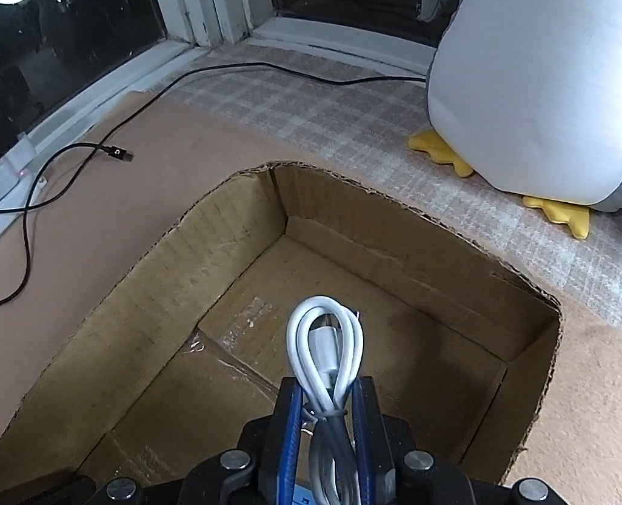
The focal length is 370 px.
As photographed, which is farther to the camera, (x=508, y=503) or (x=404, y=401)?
(x=404, y=401)

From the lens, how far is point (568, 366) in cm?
16.8

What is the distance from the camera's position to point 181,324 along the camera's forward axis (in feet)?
0.635

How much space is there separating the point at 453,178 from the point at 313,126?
0.421 feet

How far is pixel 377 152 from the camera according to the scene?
28.5 centimetres

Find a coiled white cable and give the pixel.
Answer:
(324, 349)

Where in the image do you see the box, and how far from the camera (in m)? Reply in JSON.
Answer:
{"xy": [202, 258], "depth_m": 0.191}

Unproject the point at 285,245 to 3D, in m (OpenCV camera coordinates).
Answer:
(-0.015, -0.004, 0.228)

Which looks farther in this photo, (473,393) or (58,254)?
(58,254)

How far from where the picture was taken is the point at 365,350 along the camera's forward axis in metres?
0.183

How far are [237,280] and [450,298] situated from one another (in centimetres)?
11.9

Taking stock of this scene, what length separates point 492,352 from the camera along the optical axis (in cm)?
17.2

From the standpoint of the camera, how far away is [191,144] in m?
0.317

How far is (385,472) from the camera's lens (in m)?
0.068

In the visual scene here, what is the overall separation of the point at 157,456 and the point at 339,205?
161 millimetres

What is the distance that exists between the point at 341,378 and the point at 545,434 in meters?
0.130

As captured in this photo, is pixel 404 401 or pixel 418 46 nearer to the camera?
pixel 404 401

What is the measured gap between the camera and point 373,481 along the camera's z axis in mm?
67

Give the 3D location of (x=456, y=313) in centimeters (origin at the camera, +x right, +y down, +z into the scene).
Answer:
(7.3, 3.0, 17.6)
